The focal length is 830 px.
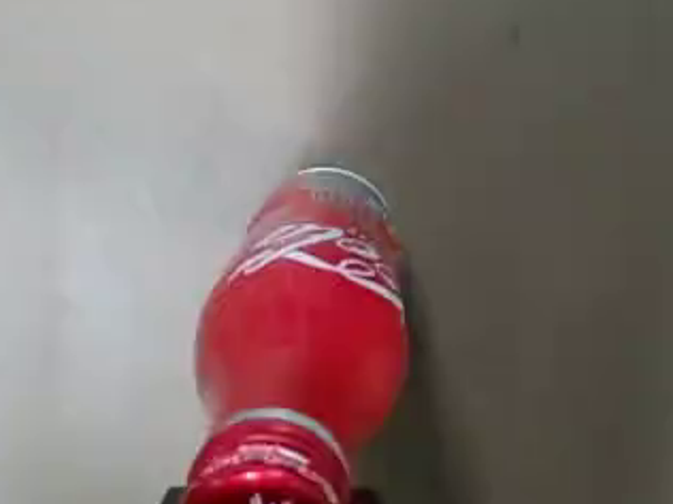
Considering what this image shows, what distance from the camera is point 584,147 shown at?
0.322m

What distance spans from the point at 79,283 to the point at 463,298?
0.522 ft

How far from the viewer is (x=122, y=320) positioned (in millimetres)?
346

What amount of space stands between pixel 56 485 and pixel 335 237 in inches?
9.04

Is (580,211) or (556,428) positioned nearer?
(580,211)

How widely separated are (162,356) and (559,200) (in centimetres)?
17.5

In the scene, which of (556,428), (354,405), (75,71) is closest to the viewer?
(354,405)

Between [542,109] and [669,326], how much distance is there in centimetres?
10.4

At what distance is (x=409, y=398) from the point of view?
34.8 centimetres

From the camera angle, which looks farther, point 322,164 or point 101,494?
point 101,494

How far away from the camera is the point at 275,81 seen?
1.053ft

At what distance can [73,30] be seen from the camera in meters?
0.320

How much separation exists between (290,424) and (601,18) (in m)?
0.229

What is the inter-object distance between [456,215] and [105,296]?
0.489 feet

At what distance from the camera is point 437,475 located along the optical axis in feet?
1.169

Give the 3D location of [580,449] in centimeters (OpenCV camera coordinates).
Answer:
(10.3, 8.4, 35.1)

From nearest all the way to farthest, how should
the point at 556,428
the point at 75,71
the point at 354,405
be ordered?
1. the point at 354,405
2. the point at 75,71
3. the point at 556,428

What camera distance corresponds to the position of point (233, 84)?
322 mm

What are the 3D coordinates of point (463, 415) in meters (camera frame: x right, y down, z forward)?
(0.053, 0.069, 0.350)

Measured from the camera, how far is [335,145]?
1.069 feet

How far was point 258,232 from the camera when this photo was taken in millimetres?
223

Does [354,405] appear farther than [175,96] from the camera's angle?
No

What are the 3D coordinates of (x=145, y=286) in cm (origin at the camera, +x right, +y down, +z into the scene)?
(-7.9, 1.4, 34.2)
